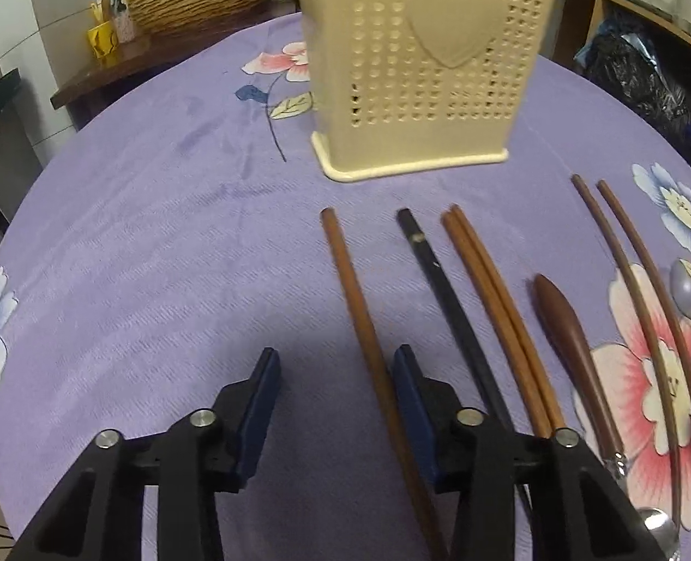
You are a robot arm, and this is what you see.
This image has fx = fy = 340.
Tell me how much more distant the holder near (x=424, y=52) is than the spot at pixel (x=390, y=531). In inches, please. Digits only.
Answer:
1.6
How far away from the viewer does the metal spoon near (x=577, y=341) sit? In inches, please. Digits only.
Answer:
4.7
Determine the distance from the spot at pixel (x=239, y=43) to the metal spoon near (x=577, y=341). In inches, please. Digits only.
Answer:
19.4
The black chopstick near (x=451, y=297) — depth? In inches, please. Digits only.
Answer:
5.5
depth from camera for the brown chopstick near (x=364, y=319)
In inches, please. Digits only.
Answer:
5.4
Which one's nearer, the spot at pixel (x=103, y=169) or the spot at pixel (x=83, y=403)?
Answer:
spot at pixel (x=83, y=403)
